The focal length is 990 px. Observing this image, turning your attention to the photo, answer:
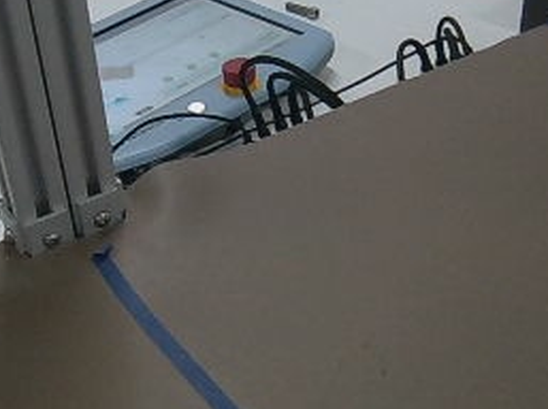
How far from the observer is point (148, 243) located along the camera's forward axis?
0.567 meters

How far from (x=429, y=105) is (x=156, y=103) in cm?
24.5

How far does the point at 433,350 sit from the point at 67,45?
0.795 ft

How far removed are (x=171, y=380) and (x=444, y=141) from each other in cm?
25.6

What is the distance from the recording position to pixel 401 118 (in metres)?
0.662

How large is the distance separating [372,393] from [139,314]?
0.132m

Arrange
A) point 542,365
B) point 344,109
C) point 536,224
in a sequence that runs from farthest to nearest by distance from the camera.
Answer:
point 344,109
point 536,224
point 542,365

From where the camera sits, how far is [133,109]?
2.660 ft

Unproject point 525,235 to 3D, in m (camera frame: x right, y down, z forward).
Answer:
(0.138, 0.018, 0.556)

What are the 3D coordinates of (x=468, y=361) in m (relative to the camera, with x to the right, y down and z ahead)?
(0.093, 0.076, 0.481)

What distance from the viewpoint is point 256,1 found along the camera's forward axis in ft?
3.365

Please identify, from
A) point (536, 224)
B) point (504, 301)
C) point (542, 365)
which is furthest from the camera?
point (536, 224)

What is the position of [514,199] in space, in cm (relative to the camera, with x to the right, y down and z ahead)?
(13.8, -0.2, 58.4)

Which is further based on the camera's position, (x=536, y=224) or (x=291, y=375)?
(x=536, y=224)

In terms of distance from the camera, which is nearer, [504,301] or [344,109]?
[504,301]

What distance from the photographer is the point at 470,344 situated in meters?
0.490

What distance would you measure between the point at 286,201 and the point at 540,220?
14.4 centimetres

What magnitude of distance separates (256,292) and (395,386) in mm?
98

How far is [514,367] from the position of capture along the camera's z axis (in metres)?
0.476

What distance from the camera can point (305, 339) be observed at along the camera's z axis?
1.629 ft

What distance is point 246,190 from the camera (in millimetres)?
606

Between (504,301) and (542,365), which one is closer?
(542,365)

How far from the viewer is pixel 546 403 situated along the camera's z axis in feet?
1.496
